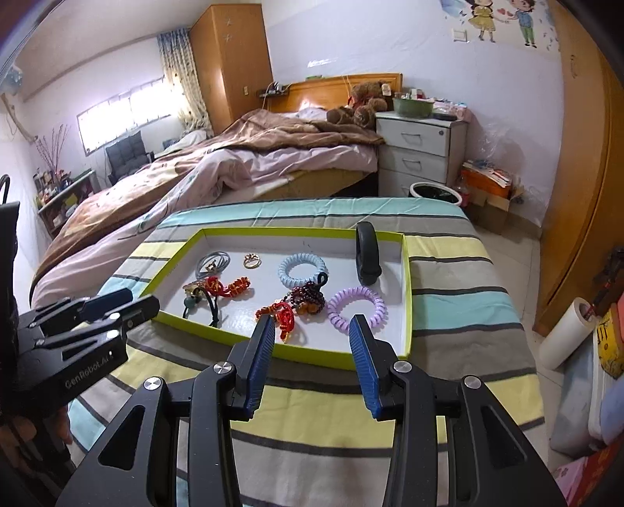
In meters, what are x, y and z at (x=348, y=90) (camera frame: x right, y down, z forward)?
(0.278, -1.257, 1.418)

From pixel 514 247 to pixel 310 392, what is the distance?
1403 mm

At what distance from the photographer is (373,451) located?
12.2cm

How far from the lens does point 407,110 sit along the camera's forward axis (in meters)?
0.904

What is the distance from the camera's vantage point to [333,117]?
1.201 metres

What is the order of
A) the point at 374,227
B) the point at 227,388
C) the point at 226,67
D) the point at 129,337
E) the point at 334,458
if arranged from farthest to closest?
1. the point at 226,67
2. the point at 374,227
3. the point at 129,337
4. the point at 334,458
5. the point at 227,388

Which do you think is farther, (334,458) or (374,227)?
(374,227)

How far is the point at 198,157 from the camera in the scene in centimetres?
131.7

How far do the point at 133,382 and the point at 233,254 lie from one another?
212mm

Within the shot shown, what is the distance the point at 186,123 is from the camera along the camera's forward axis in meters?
2.184

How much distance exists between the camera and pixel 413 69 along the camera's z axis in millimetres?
1072

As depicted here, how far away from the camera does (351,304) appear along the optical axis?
228 mm

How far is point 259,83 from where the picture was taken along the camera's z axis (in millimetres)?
1909

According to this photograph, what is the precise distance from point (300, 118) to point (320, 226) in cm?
160.7

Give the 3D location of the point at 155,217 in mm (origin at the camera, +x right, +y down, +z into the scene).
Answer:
(-452, -131, 588)

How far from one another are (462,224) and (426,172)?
872 mm

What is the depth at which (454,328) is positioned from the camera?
0.185 metres

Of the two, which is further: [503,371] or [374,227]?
[374,227]

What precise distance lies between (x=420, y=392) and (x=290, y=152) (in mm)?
1020

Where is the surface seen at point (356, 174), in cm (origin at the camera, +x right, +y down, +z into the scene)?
(22.8, -43.1, 112.2)

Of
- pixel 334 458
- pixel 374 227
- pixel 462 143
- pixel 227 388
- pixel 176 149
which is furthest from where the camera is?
pixel 176 149

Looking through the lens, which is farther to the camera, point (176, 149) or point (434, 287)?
point (176, 149)

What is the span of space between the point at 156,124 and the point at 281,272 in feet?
9.673
